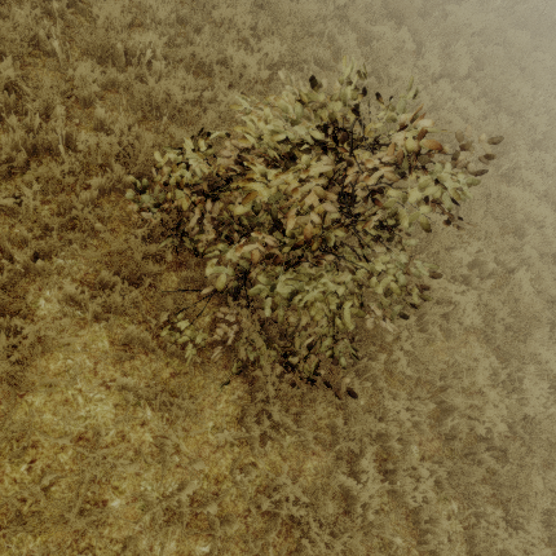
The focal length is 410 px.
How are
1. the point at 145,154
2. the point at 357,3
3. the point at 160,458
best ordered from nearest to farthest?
the point at 160,458
the point at 145,154
the point at 357,3

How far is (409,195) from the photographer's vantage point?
3.01 metres

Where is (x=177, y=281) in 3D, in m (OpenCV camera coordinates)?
(-1.11, 0.03, 4.54)

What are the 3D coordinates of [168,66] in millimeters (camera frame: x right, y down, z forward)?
(-1468, -2830, 5400)

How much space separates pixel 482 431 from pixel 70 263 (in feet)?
15.6

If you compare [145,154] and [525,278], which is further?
[525,278]

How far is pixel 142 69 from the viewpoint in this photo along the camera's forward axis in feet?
17.6

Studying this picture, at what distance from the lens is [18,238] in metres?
4.05

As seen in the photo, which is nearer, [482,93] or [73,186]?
[73,186]

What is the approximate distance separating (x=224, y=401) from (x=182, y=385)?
539mm

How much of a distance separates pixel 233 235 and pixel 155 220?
741 millimetres

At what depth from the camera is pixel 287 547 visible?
390 centimetres

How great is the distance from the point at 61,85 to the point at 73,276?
2.38 metres

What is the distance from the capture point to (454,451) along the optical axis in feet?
15.3

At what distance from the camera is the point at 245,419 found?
158 inches

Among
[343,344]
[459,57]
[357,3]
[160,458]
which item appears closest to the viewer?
[343,344]

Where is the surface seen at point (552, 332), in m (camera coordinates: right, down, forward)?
(4.17, 0.83, 6.43)

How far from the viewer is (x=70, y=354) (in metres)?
3.82

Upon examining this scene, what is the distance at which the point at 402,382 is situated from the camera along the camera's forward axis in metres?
5.10

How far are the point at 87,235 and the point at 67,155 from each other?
87cm

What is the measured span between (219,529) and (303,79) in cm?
593

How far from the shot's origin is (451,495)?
4804mm
